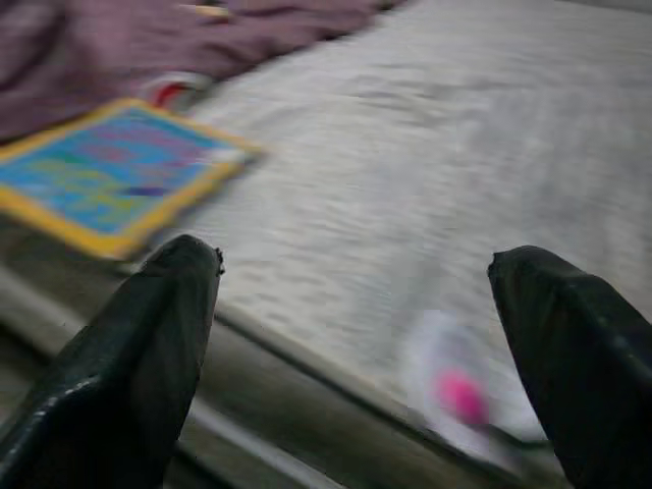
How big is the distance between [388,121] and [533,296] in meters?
0.423

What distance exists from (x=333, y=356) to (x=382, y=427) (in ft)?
0.151

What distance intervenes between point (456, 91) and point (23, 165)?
1.638ft

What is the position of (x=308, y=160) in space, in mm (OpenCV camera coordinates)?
(-15, -79, 402)

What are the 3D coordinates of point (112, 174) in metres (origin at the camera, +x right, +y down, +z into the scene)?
(-0.174, -0.056, 0.343)

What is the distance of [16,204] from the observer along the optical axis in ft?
0.994

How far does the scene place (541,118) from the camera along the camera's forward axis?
1.661 feet

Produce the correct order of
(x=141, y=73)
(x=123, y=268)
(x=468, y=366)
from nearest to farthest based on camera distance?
(x=468, y=366), (x=123, y=268), (x=141, y=73)

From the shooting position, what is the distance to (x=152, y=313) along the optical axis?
0.065 metres

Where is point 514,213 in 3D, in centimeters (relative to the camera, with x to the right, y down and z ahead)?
(16.2, -2.5, 35.1)

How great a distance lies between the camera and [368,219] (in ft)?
1.097

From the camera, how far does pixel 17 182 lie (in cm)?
31.9

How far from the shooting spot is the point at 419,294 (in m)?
0.275

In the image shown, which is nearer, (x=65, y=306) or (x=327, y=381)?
(x=327, y=381)

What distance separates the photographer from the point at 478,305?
0.270m

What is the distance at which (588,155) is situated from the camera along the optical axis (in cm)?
43.9

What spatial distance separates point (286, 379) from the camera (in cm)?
23.7

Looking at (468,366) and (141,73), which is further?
(141,73)

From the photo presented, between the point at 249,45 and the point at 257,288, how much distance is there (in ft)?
1.401

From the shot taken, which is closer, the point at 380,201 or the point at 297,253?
the point at 297,253

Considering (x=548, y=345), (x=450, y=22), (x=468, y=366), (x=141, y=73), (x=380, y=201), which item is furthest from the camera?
(x=450, y=22)

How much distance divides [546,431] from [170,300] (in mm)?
74

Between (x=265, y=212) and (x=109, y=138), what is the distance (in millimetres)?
174
